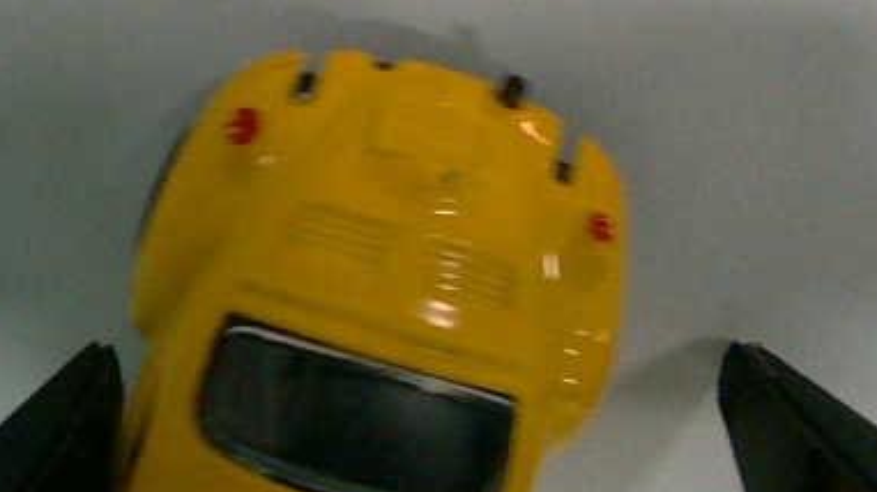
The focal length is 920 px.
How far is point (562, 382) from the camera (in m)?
0.085
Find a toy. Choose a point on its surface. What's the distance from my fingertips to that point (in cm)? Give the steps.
Where the fingertips would meet: pixel (404, 351), depth ≈ 10.2 cm
Toy: pixel (378, 295), depth ≈ 7.7 cm
Ahead = object depth - fingertip depth = 7.7 - 10.2 = -2.5 cm
Right of the fingertips ≈ -0.4 cm
Down from the fingertips ≈ -1.0 cm
Total distance = √(ahead² + right² + down²) = √((-2.5)² + (-0.4)² + (-1.0)²) = 2.7 cm
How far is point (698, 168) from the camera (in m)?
0.095
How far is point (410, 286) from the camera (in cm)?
7.7
